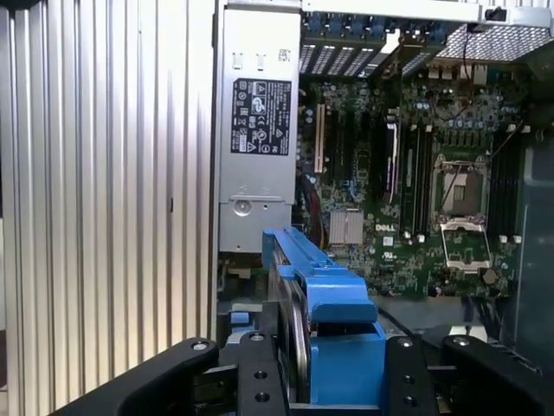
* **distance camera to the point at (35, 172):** 449 millimeters.
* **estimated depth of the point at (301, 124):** 435 millimeters.
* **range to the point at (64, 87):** 445 millimeters.
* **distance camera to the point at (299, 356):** 101 millimeters.
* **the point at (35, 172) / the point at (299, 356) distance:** 489 millimeters.
